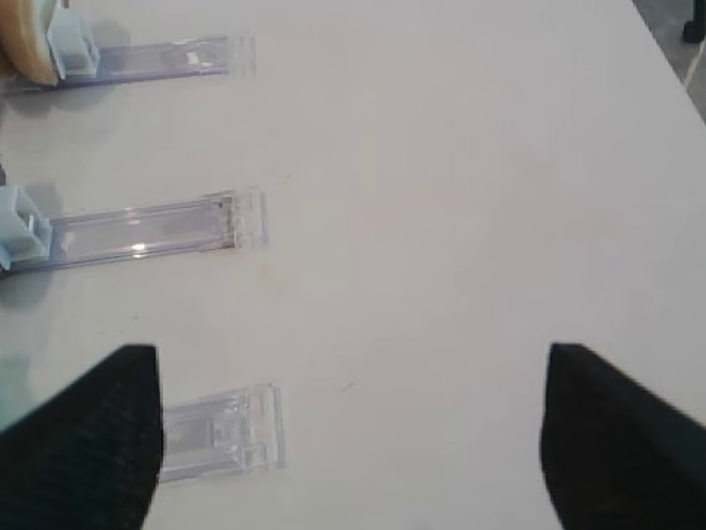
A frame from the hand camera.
From the viewpoint of this photo, the spot at x=8, y=53 is 37.6 centimeters away.
The range from the camera to the spot at x=533, y=226 is 37.1 centimeters.
The camera is separated from the spot at x=543, y=523 by 28.9 centimeters.
The distance between the lens and the spot at x=617, y=31 is 46.4 centimeters.
The 3D distance between the spot at x=543, y=523 and the spot at x=533, y=226 comes to 14.9 centimeters.
